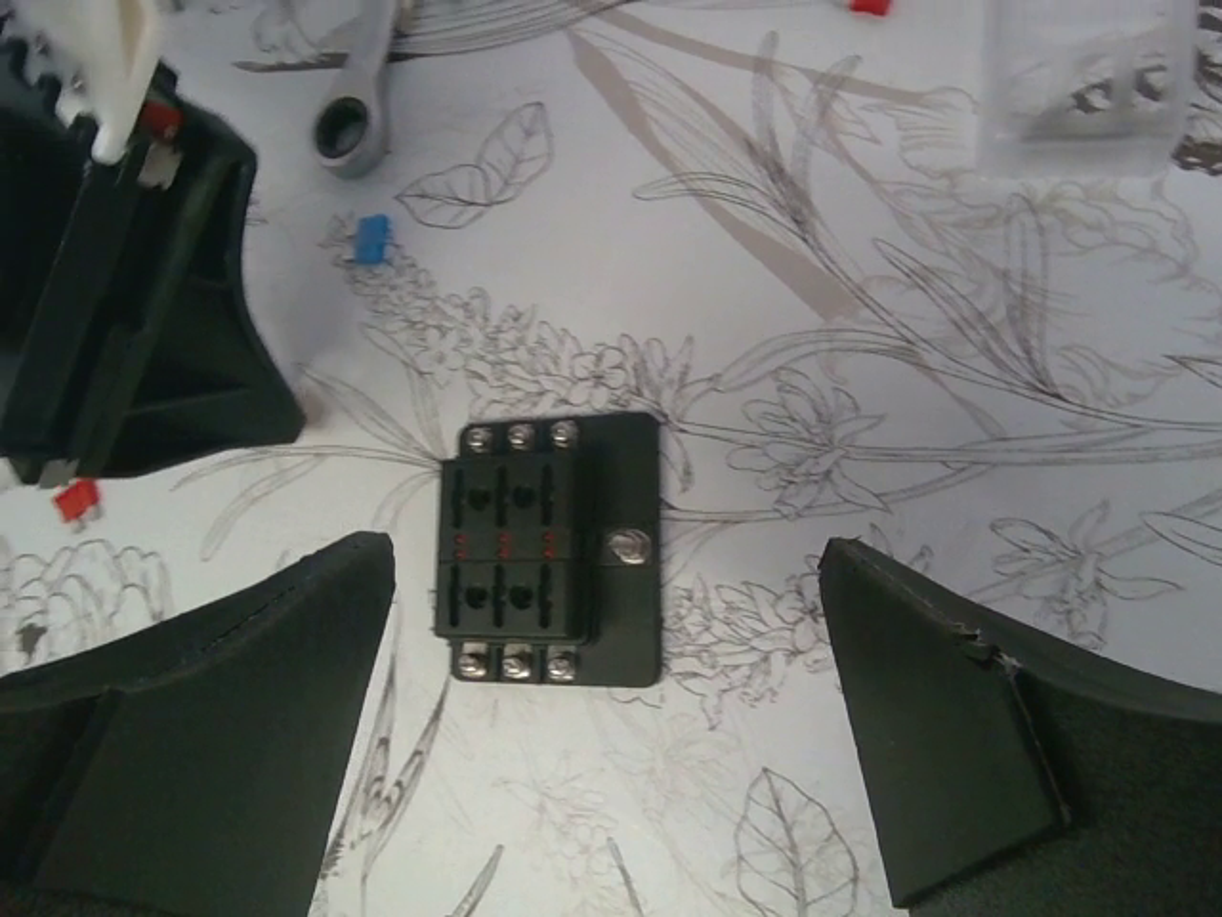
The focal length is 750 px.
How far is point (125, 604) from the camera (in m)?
0.298
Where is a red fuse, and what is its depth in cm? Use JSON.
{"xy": [79, 505], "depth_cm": 31.4}
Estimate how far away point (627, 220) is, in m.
0.260
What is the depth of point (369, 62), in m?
0.297
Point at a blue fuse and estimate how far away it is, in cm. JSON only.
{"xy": [371, 239], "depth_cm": 28.9}
